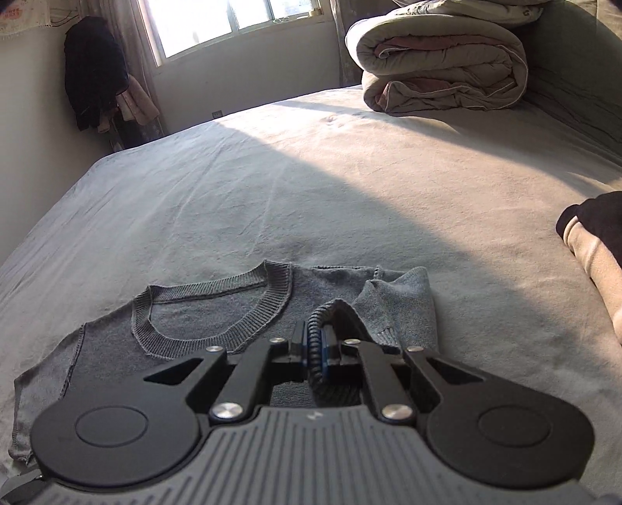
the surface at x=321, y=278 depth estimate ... 27.6 cm
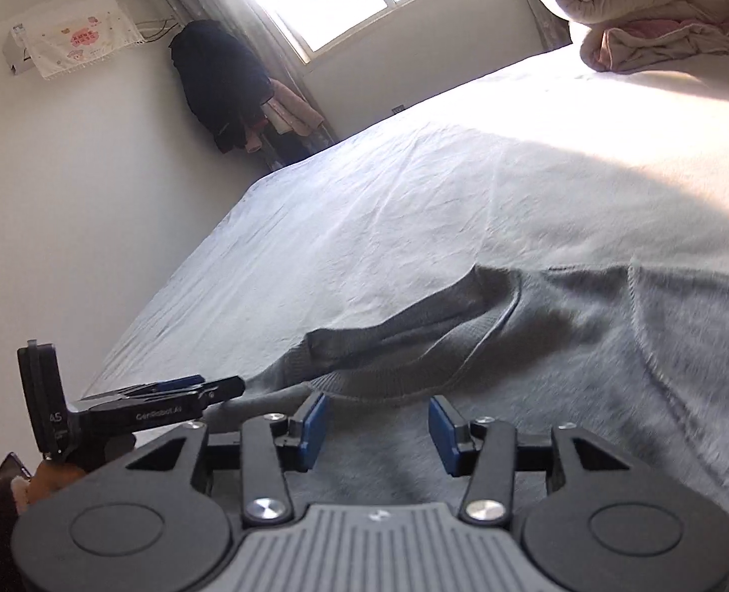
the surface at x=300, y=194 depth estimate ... 98.1 cm
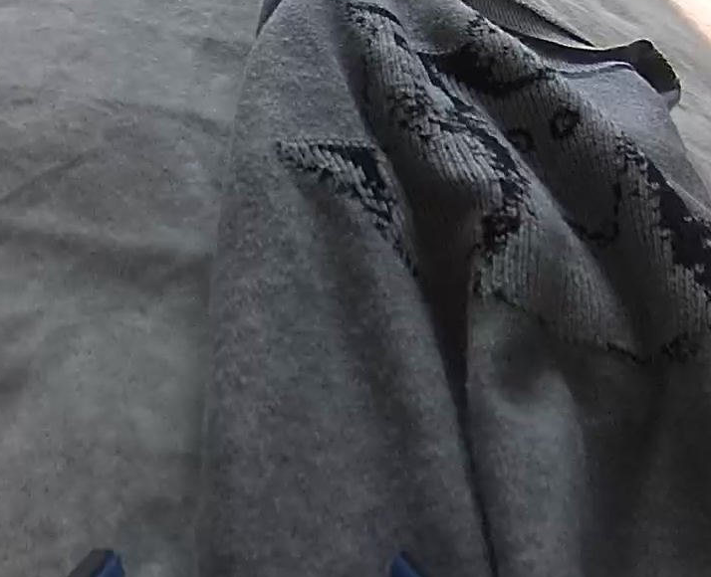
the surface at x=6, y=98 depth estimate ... 22.2 cm
